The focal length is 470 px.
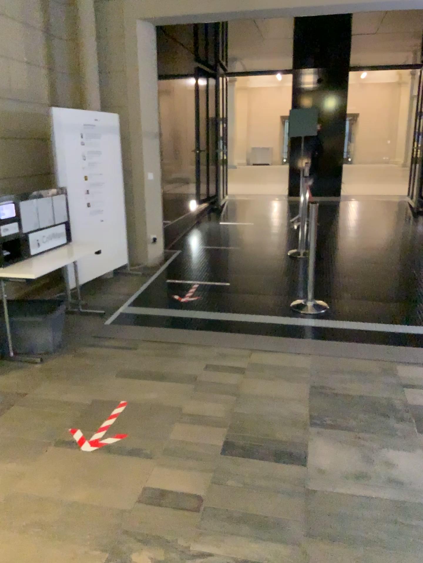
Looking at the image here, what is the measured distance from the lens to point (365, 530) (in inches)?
77.8

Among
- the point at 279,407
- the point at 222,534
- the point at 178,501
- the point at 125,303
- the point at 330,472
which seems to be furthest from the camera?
the point at 125,303

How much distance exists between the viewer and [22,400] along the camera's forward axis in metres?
3.01

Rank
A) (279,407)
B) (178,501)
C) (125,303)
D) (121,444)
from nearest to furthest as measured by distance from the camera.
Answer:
(178,501)
(121,444)
(279,407)
(125,303)

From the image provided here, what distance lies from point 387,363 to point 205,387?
1.37m

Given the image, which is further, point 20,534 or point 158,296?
point 158,296

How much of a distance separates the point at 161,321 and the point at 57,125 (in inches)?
83.3

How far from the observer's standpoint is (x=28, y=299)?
3898 millimetres

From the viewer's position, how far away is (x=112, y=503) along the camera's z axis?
213 cm

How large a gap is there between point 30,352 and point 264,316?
200 cm

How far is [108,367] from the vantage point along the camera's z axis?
3.45 m

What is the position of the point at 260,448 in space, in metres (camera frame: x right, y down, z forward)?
(0.26, 0.92, 2.51)

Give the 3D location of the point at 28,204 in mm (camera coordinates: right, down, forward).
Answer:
(-1464, -571, 3799)

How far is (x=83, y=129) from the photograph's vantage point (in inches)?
186

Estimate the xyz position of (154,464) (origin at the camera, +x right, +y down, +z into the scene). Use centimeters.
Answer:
(-29, 96, 239)

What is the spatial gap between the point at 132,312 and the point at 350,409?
2318 millimetres

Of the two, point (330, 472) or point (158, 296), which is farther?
point (158, 296)

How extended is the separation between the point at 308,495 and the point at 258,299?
2805 millimetres

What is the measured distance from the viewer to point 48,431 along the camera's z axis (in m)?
2.68

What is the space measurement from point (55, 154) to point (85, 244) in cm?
91

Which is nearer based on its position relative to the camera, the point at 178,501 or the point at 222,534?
the point at 222,534

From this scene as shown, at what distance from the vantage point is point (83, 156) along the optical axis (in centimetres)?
477

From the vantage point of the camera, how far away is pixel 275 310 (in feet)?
15.0
